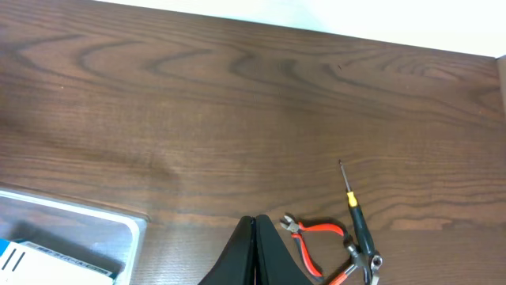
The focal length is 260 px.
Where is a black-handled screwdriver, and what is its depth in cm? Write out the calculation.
Position in the image: (362, 233)
Endpoints: (339, 162), (370, 256)
Size in the image = √((370 − 339)² + (256 − 162)²) = 99 px
Real size ≈ 15.4 cm
Distance = focal length × real size / size in the image = 260 × 15.4 / 99 = 40.4 cm
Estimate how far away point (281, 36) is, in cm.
46.1
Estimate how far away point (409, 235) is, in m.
0.430
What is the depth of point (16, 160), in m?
0.354
